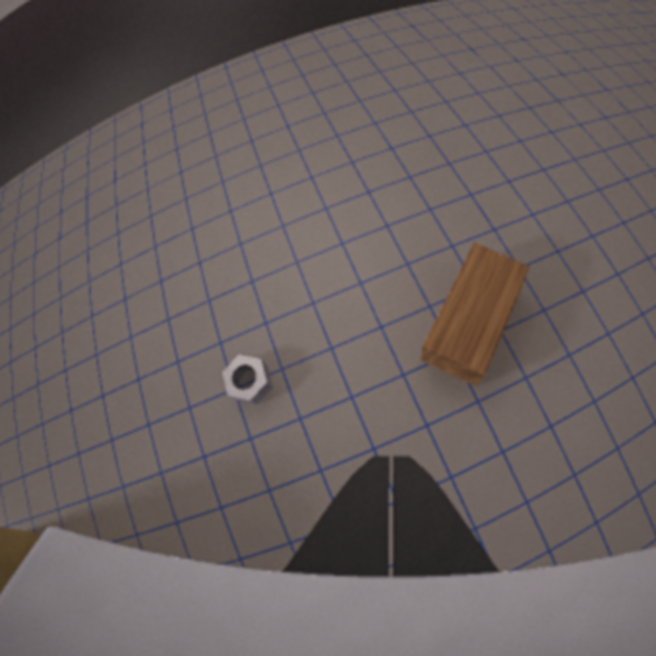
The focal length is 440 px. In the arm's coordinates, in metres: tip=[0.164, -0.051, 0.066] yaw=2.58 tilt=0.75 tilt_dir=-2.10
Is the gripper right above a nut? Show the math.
Nut: at (237, 374)
Going straight down, the gripper lands at: (399, 474)
Error right in the image: about -0.100 m
Error up in the image: about 0.058 m
Image right, in the arm's axes = (cos(yaw), sin(yaw)) = (cos(2.58), sin(2.58)) = (-0.846, 0.533)
Image up, in the arm's axes = (-sin(yaw), cos(yaw)) = (-0.533, -0.846)
Move = error right * image right + error up * image up = -0.100 * (-0.846, 0.533) + 0.058 * (-0.533, -0.846) = (0.054, -0.102) m
Target = tip + move = (0.164, -0.051) + (0.054, -0.102) = (0.218, -0.153) m
Distance to move = sqrt(0.054^2 + (-0.102)^2) = 0.115 m
Lined up (within 0.02 m)? 0.115 >= 0.02, so no
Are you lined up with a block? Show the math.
Block: at (475, 314)
Going straight down, the gripper lands at: (399, 474)
Error right in the image: about 0.042 m
Error up in the image: about 0.085 m
Image right, in the arm's axes = (cos(yaw), sin(yaw)) = (cos(2.58), sin(2.58)) = (-0.846, 0.533)
Image up, in the arm's axes = (-sin(yaw), cos(yaw)) = (-0.533, -0.846)
Move = error right * image right + error up * image up = 0.042 * (-0.846, 0.533) + 0.085 * (-0.533, -0.846) = (-0.081, -0.050) m
Target = tip + move = (0.164, -0.051) + (-0.081, -0.050) = (0.083, -0.101) m
Distance to move = sqrt((-0.081)^2 + (-0.050)^2) = 0.095 m
Lined up (within 0.02 m)? 0.095 >= 0.02, so no
